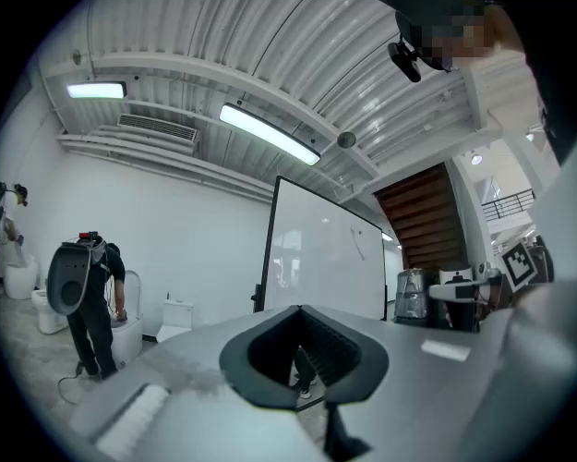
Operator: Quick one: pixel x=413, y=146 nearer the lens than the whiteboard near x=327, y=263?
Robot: No
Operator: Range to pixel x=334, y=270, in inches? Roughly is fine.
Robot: I'd estimate 31 inches.
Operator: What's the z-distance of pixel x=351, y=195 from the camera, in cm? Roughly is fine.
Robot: Estimated at 216 centimeters.
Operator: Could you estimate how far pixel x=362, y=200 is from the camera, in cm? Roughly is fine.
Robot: About 231 centimeters.
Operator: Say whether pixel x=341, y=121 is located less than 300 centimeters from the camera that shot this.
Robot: Yes
